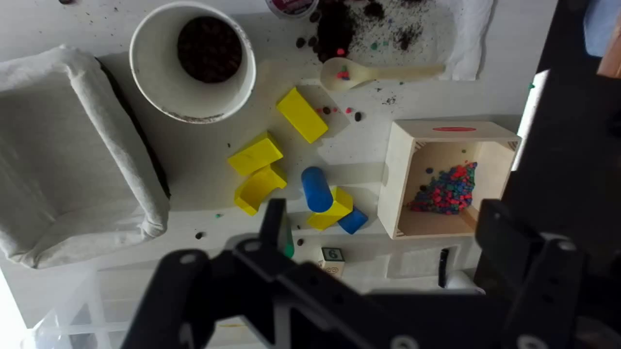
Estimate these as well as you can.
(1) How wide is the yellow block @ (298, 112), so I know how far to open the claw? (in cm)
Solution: Roughly 2.9 cm
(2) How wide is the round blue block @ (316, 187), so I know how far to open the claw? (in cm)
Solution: Roughly 2.7 cm
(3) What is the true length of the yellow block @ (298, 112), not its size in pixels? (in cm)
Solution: Roughly 6.0 cm
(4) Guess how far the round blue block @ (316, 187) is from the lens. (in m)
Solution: Roughly 0.395 m
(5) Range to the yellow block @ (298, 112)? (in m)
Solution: Roughly 0.390 m
